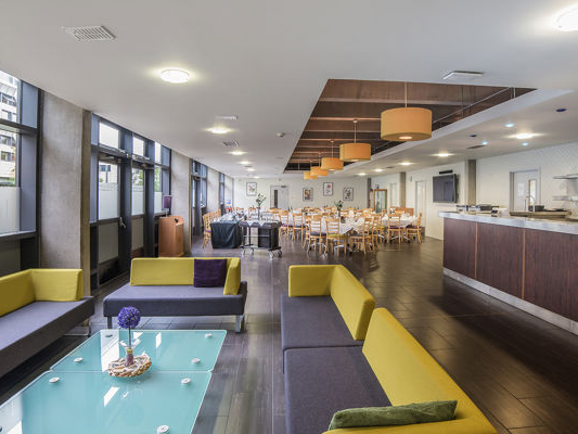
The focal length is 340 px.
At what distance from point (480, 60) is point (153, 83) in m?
3.07

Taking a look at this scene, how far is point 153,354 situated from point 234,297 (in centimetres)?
113

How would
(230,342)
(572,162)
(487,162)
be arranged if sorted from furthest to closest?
1. (487,162)
2. (572,162)
3. (230,342)

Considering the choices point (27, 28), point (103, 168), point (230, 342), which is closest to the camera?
point (27, 28)

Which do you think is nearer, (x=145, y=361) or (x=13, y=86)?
(x=145, y=361)

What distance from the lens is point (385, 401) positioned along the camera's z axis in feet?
5.66

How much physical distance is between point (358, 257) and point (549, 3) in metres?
6.43

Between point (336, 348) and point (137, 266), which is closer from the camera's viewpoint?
point (336, 348)

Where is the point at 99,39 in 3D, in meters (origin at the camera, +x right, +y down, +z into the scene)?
(-1.38, -1.29, 2.47)

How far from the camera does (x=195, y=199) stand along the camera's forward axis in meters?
12.4

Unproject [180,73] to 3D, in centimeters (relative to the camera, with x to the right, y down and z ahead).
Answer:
(-100, -132, 314)

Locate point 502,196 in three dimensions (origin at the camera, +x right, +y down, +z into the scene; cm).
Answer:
(567, -53, 902)

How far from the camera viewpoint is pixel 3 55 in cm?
274

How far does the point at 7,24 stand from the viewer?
7.37 feet

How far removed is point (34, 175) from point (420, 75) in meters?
4.47

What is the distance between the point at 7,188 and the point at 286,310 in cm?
345

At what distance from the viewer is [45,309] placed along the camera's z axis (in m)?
3.27

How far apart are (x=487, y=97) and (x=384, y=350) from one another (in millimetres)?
5269

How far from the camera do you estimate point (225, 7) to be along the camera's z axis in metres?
2.06

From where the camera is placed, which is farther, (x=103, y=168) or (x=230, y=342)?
(x=103, y=168)

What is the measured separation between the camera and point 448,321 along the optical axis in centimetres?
395

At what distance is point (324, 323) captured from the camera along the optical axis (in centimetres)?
277

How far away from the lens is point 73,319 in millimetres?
3304
